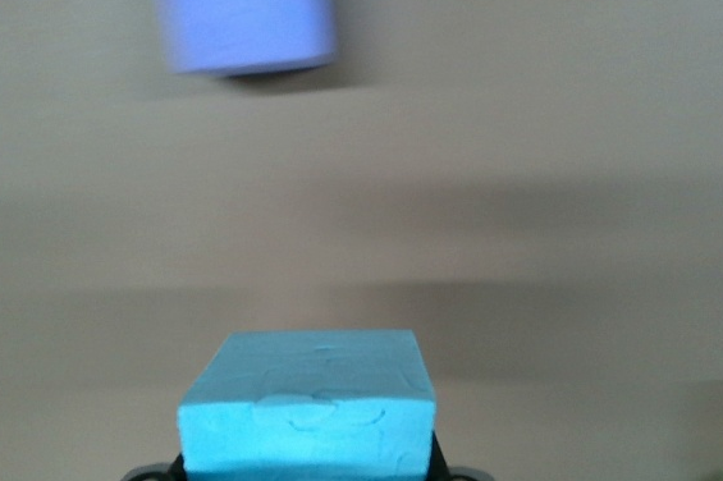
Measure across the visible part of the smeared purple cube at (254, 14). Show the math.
Physical span ≈ 9.3 cm
Edges: (158, 14), (334, 14)
Span in the image = 334 − 158 = 176 px
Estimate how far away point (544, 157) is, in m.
0.279
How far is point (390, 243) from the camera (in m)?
0.296
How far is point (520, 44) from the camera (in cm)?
26.0
